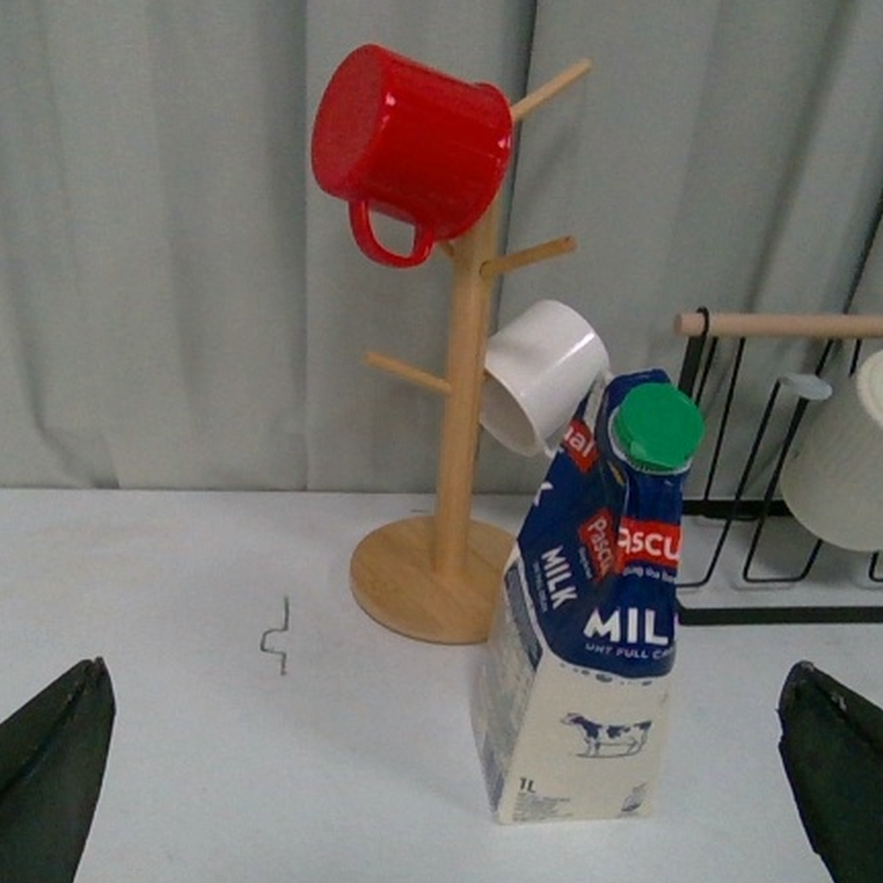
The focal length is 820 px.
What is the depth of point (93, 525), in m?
0.590
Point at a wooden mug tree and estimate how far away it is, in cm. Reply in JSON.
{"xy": [427, 574], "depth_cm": 51.6}
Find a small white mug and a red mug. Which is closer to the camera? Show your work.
Small white mug: pixel (545, 359), depth ≈ 45.3 cm
Red mug: pixel (408, 140), depth ≈ 34.4 cm
Depths: 34.4 < 45.3
Closer: red mug
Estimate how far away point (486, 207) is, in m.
0.377
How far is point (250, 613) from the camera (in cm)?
50.8
